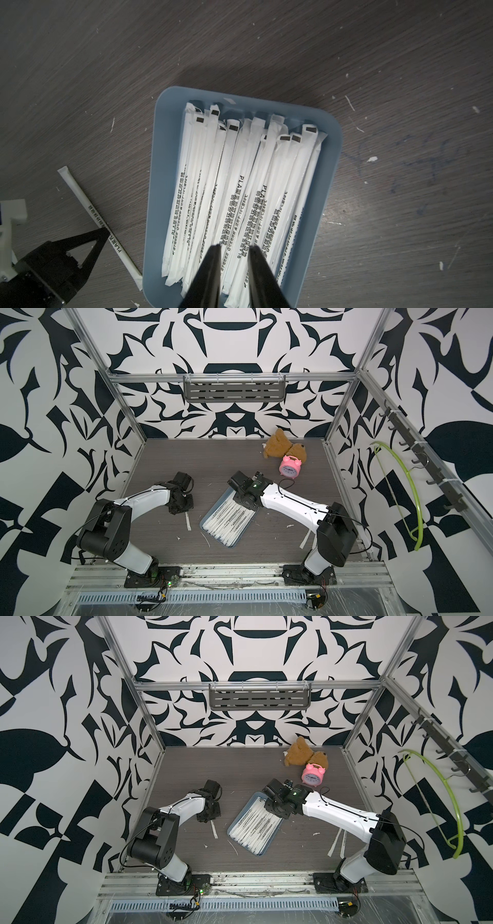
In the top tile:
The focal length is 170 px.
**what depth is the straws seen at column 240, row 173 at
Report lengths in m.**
The camera is 0.202 metres from the straws seen at column 240, row 173.

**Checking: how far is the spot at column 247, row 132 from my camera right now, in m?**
The camera is 0.191 metres from the spot at column 247, row 132.

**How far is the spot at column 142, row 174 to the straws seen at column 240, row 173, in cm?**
Looks like 16.0 centimetres.

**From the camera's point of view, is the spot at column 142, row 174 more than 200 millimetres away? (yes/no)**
Yes.

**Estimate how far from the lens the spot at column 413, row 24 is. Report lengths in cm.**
Depth: 14.6 centimetres.

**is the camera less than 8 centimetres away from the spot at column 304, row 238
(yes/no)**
No.

